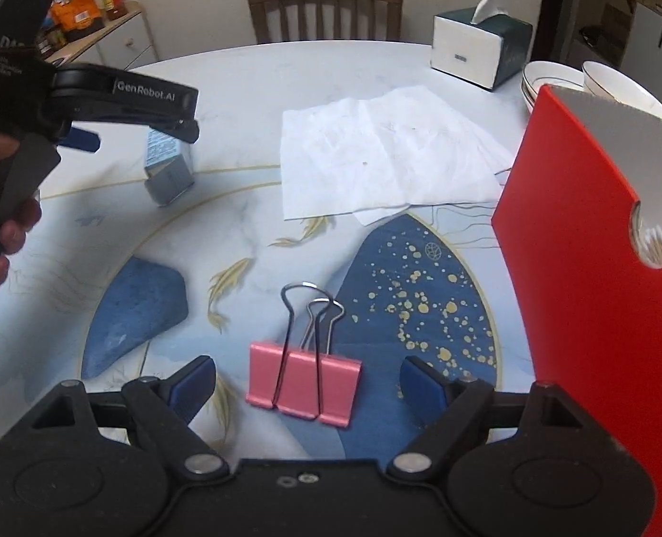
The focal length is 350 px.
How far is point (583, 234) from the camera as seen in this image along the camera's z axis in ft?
0.42

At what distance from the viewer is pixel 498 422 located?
0.08 meters

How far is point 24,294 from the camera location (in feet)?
0.68

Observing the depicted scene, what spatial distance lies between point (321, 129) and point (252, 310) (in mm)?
176

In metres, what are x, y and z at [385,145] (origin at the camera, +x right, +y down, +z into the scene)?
(0.045, -0.099, 0.274)

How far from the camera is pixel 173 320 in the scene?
0.633 ft

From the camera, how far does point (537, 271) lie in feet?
0.56

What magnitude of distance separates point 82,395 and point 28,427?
19mm

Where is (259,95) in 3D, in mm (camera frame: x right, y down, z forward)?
(-74, -185, 341)

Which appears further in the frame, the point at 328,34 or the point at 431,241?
the point at 328,34

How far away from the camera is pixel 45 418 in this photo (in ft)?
0.18

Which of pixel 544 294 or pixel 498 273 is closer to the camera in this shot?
pixel 544 294

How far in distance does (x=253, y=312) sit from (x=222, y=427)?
6.7 centimetres

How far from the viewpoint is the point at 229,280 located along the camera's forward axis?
0.21 metres

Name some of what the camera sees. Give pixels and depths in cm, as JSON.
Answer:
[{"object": "red box", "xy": [603, 334], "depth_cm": 11.3}, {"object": "pink binder clip", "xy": [303, 382], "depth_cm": 15.3}, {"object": "small blue box", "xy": [168, 171], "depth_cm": 23.8}]

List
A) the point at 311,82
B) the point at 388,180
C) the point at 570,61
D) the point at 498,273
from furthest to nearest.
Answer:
the point at 570,61 > the point at 311,82 > the point at 388,180 > the point at 498,273

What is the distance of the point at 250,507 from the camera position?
43 millimetres

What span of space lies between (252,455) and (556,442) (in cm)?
13.8
